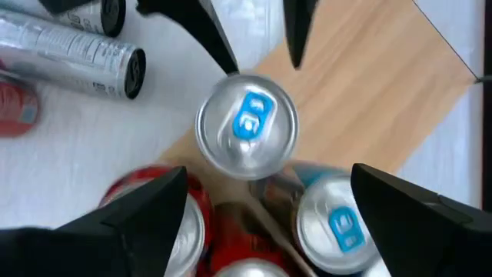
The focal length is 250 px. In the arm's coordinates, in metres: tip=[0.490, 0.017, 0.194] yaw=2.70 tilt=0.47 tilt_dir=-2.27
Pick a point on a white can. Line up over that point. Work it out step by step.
White can: pixel (57, 54)
Spot straight below the gripper: (262, 178)
Gap right in the image ≈ -0.163 m
Gap up in the image ≈ 0.101 m
Image right, in the arm's axes = (cos(yaw), sin(yaw)) = (cos(2.70), sin(2.70)) = (-0.904, 0.427)
Image up, in the arm's axes = (-sin(yaw), cos(yaw)) = (-0.427, -0.904)
Move = gap right × image right + gap up × image up = -0.163 × (-0.904, 0.427) + 0.101 × (-0.427, -0.904) = (0.104, -0.161) m
Target = tip + move = (0.490, 0.017) + (0.104, -0.161) = (0.594, -0.144) m
Distance to move = √(0.104² + (-0.161)²) = 0.192 m
Lined up already (within 0.02 m)? 0.192 ≥ 0.02, so no
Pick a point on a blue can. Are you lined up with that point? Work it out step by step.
Blue can: pixel (304, 195)
Spot straight below the gripper: (262, 178)
Gap right in the image ≈ 0.024 m
Gap up in the image ≈ -0.009 m
Image right, in the arm's axes = (cos(yaw), sin(yaw)) = (cos(2.70), sin(2.70)) = (-0.904, 0.427)
Image up, in the arm's axes = (-sin(yaw), cos(yaw)) = (-0.427, -0.904)
Move = gap right × image right + gap up × image up = 0.024 × (-0.904, 0.427) + (-0.009) × (-0.427, -0.904) = (-0.018, 0.018) m
Target = tip + move = (0.490, 0.017) + (-0.018, 0.018) = (0.472, 0.035) m
Distance to move = √((-0.018)² + 0.018²) = 0.025 m
Lined up (within 0.02 m)? 0.025 ≥ 0.02, so no
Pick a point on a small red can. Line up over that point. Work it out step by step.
Small red can: pixel (195, 233)
Spot straight below the gripper: (262, 178)
Gap right in the image ≈ -0.033 m
Gap up in the image ≈ -0.031 m
Image right, in the arm's axes = (cos(yaw), sin(yaw)) = (cos(2.70), sin(2.70)) = (-0.904, 0.427)
Image up, in the arm's axes = (-sin(yaw), cos(yaw)) = (-0.427, -0.904)
Move = gap right × image right + gap up × image up = -0.033 × (-0.904, 0.427) + (-0.031) × (-0.427, -0.904) = (0.043, 0.014) m
Target = tip + move = (0.490, 0.017) + (0.043, 0.014) = (0.533, 0.031) m
Distance to move = √(0.043² + 0.014²) = 0.045 m
Lined up already (within 0.02 m)? 0.045 ≥ 0.02, so no
